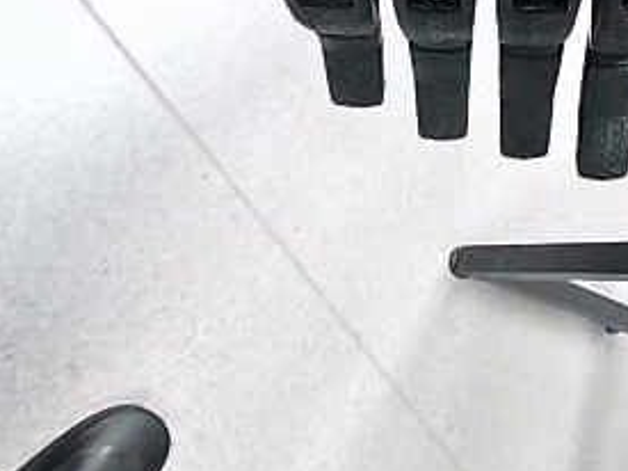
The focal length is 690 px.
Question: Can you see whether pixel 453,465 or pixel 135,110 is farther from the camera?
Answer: pixel 453,465

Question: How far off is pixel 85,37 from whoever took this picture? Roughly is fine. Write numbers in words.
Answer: fifty-three centimetres

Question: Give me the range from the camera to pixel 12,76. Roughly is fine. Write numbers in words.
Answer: fifty-one centimetres

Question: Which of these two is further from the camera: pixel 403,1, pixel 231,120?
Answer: pixel 231,120

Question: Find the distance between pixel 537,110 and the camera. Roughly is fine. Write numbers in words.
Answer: sixteen centimetres

